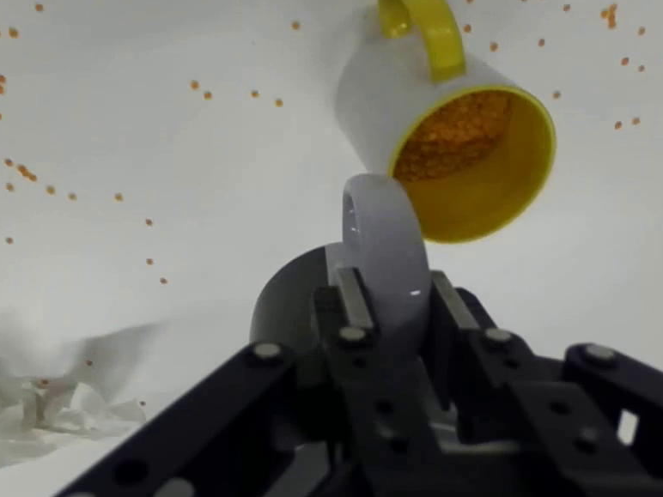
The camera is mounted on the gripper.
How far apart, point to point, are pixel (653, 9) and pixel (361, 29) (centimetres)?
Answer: Around 17.7 cm
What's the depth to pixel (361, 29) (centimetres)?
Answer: Around 32.3 cm
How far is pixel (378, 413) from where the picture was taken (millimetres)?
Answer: Around 95 mm
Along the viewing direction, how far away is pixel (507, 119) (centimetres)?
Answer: Around 30.1 cm
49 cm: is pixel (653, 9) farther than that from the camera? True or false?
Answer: False
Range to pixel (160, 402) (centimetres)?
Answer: Around 45.4 cm
